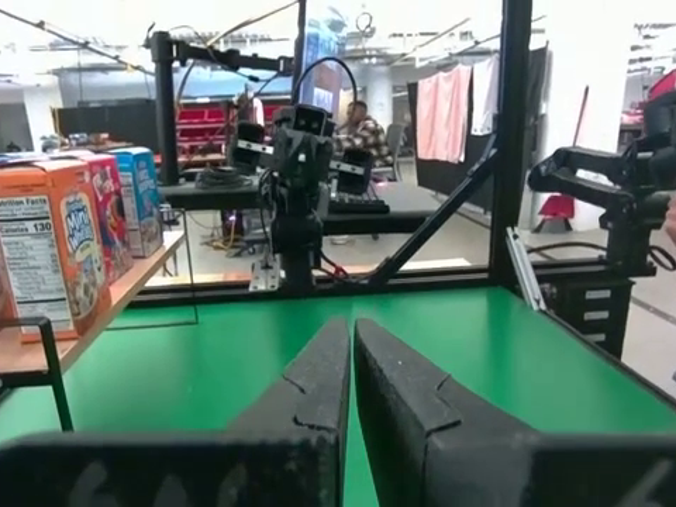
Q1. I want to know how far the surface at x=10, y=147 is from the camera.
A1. Roughly 4.57m

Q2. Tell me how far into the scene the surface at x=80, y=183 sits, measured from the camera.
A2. Roughly 0.34m

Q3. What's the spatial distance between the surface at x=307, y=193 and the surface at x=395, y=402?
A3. Roughly 0.62m

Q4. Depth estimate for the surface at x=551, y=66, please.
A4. Roughly 4.20m

